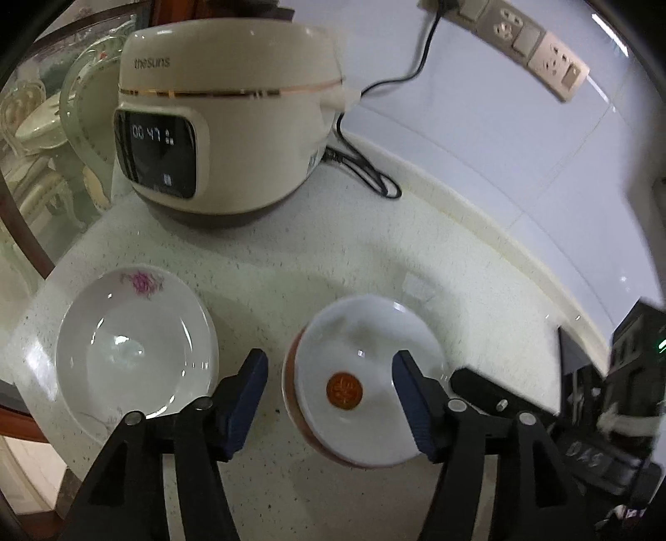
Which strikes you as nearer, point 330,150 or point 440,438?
point 440,438

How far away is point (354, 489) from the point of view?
0.153 meters

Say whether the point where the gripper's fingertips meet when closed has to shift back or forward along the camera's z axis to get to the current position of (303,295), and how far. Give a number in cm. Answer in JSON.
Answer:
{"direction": "forward", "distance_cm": 10.2}

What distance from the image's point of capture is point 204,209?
20.0 cm

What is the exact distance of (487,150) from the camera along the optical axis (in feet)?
0.996

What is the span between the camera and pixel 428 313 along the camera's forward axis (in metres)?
0.271

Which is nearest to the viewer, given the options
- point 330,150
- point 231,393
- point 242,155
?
point 231,393

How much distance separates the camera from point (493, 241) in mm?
393

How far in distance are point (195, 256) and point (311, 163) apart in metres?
0.157

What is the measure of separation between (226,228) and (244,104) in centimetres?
13.8

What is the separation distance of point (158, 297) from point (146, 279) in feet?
0.061

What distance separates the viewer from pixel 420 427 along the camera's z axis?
0.245ft

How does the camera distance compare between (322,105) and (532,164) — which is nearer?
(322,105)

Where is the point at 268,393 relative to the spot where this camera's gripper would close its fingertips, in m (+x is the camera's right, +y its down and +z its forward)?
(-0.048, 0.051, 0.052)

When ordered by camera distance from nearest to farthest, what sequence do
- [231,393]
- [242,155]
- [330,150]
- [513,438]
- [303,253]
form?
[513,438], [231,393], [242,155], [303,253], [330,150]

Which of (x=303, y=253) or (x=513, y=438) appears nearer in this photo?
(x=513, y=438)

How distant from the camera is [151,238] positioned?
215 millimetres

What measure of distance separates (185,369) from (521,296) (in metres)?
0.494

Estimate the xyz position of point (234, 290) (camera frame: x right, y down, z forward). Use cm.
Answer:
(-8.3, 0.6, 21.4)

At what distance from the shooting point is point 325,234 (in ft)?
0.941

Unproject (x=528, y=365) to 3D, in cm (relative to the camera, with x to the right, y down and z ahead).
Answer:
(29.6, 12.1, 28.3)

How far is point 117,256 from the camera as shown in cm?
19.3

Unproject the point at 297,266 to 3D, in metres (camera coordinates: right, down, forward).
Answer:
(-0.031, -0.017, 0.249)

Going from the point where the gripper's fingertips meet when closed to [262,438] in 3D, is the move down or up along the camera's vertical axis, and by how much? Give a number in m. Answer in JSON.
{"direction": "down", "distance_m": 0.080}

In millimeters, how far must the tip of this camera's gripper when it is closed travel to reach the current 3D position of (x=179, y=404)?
119

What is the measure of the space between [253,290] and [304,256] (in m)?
0.066

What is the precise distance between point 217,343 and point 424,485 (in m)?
0.218
